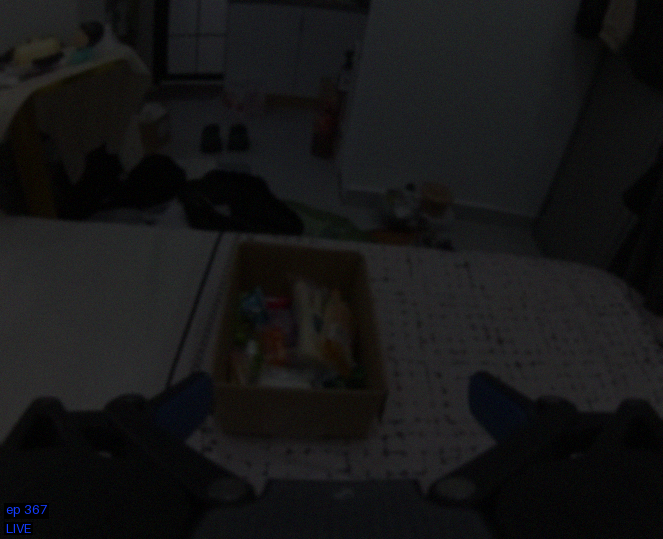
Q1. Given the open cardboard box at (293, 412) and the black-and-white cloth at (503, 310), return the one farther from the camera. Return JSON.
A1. {"estimate": "black-and-white cloth"}

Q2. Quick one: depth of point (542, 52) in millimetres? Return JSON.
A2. {"estimate_mm": 1186}

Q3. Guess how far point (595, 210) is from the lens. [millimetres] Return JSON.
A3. {"estimate_mm": 1268}

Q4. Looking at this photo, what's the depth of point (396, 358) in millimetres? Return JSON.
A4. {"estimate_mm": 477}

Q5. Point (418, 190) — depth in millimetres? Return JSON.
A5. {"estimate_mm": 1628}

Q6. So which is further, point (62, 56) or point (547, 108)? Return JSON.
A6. {"estimate": "point (547, 108)"}

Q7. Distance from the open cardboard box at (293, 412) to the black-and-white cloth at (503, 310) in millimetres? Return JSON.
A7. {"estimate_mm": 380}

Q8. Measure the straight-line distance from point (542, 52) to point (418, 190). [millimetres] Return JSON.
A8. {"estimate_mm": 808}

